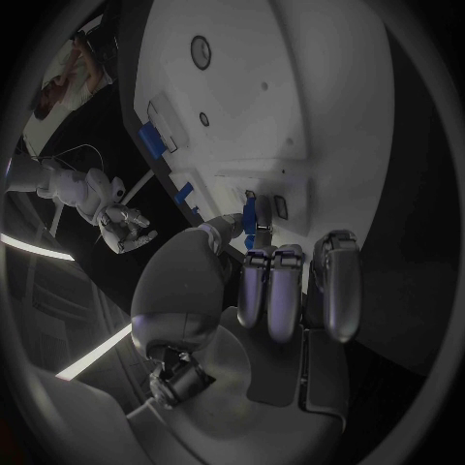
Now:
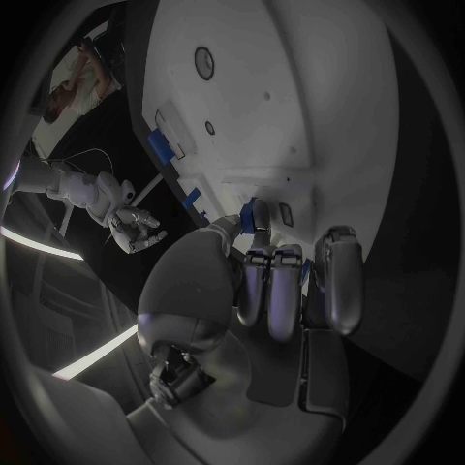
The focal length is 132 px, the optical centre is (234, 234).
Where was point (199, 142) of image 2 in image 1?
[192, 135]
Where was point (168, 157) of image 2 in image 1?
[159, 151]
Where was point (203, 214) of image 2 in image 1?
[196, 210]
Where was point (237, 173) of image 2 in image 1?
[231, 166]
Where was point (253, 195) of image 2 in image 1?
[247, 188]
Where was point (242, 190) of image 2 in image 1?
[236, 183]
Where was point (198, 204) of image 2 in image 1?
[190, 200]
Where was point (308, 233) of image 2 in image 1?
[303, 226]
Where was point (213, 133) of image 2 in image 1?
[207, 124]
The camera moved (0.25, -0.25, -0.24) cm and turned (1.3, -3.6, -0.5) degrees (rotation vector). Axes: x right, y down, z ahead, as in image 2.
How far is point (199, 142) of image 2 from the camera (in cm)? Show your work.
In image 1: (192, 135)
Lens distortion: too large to triangulate
Depth by eye ~ 15.7 cm
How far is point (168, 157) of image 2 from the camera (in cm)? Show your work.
In image 1: (159, 151)
Lens distortion: too large to triangulate
Depth by eye ~ 22.3 cm
